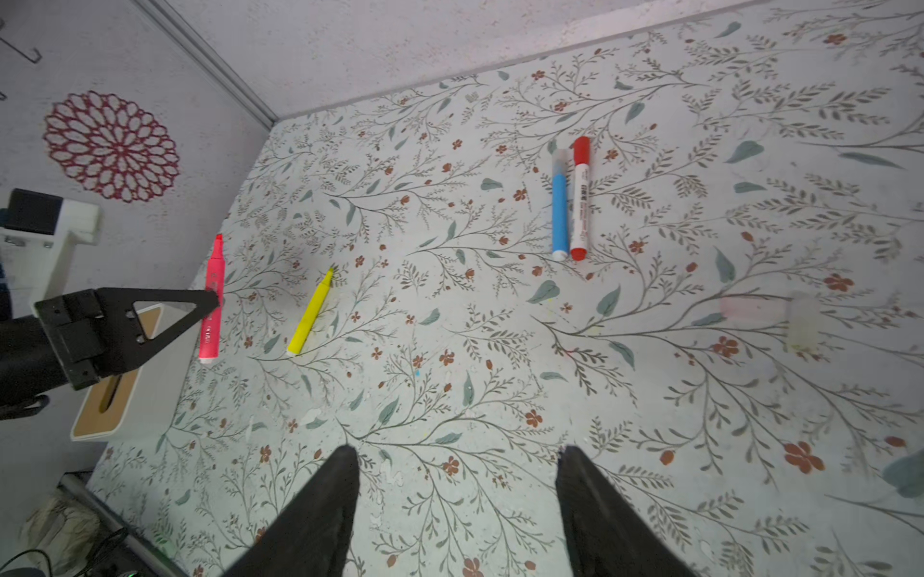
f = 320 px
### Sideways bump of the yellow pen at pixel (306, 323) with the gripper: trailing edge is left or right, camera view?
right

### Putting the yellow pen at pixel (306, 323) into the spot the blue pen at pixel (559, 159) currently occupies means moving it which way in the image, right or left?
right

